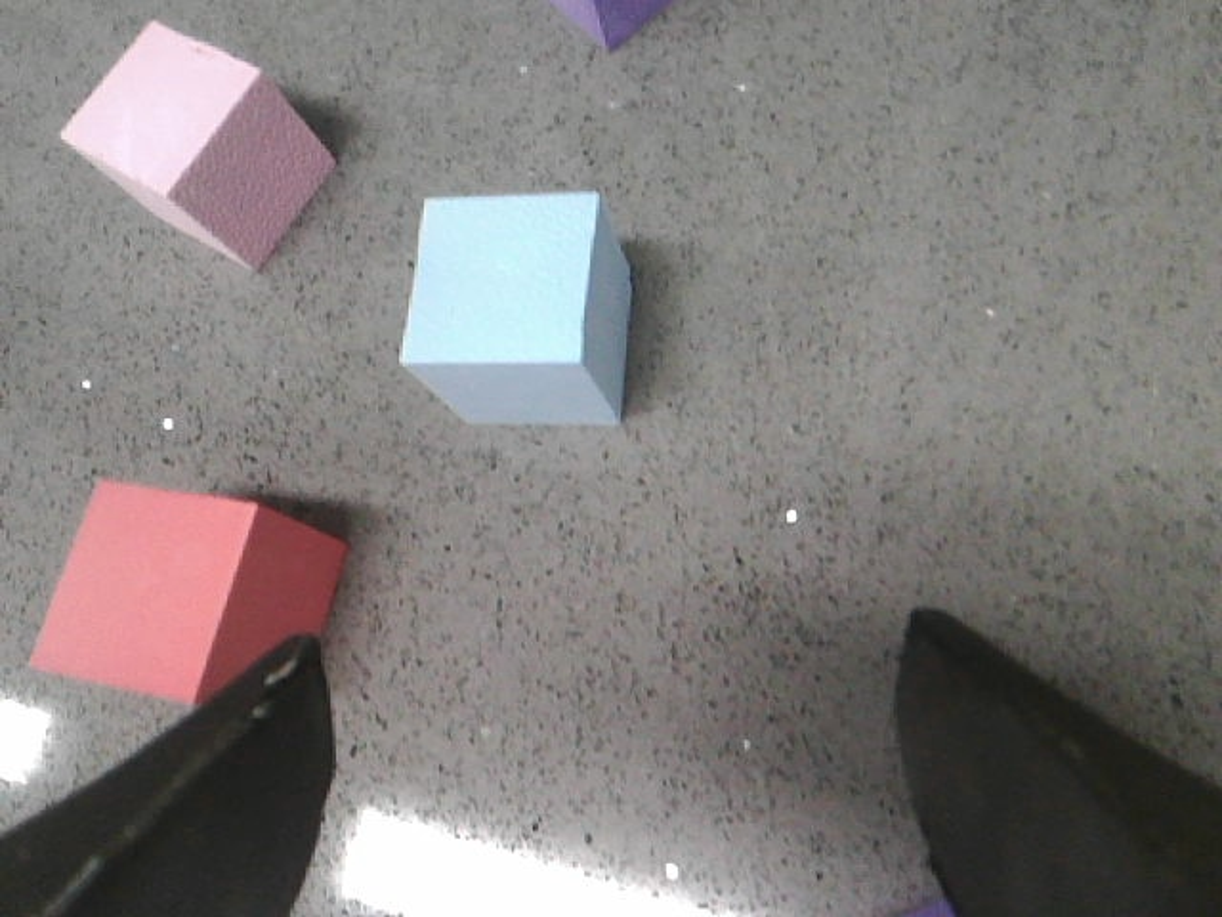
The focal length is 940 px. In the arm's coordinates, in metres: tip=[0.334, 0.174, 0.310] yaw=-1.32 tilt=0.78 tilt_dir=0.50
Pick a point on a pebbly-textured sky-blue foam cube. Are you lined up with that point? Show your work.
Pebbly-textured sky-blue foam cube: pixel (516, 335)
Spot straight below the gripper: (777, 772)
Gap right in the image ≈ -0.062 m
Gap up in the image ≈ 0.123 m
Image right, in the arm's axes = (cos(yaw), sin(yaw)) = (cos(-1.32), sin(-1.32)) = (0.248, -0.969)
Image up, in the arm's axes = (-sin(yaw), cos(yaw)) = (0.969, 0.248)
Move = gap right × image right + gap up × image up = -0.062 × (0.248, -0.969) + 0.123 × (0.969, 0.248) = (0.104, 0.091) m
Target = tip + move = (0.334, 0.174) + (0.104, 0.091) = (0.438, 0.265) m
Distance to move = √(0.104² + 0.091²) = 0.138 m
Lined up (within 0.02 m)? 0.138 ≥ 0.02, so no
